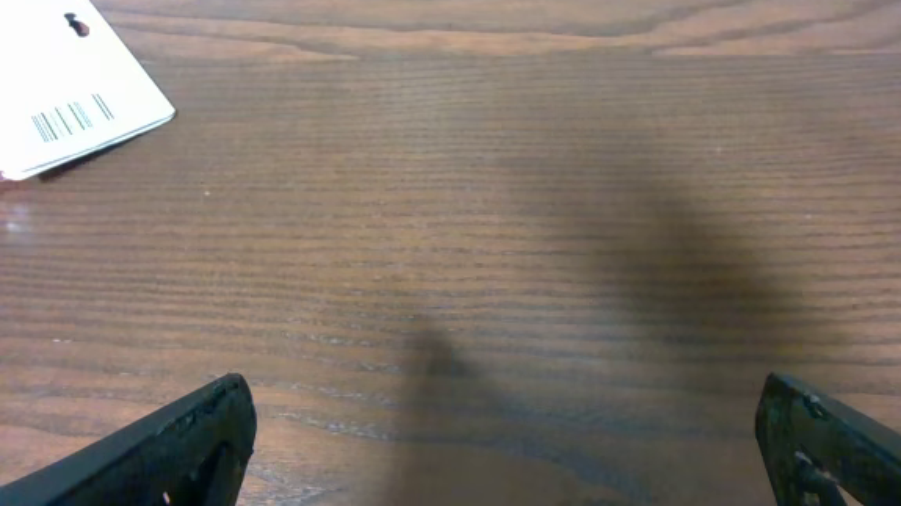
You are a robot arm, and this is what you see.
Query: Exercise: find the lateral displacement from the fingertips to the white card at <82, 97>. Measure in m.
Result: left by 0.189 m
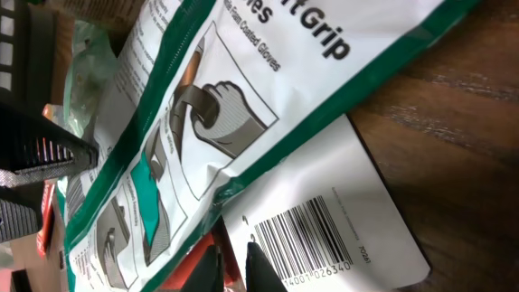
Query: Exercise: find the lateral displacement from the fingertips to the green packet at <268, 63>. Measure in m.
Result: right by 0.014 m
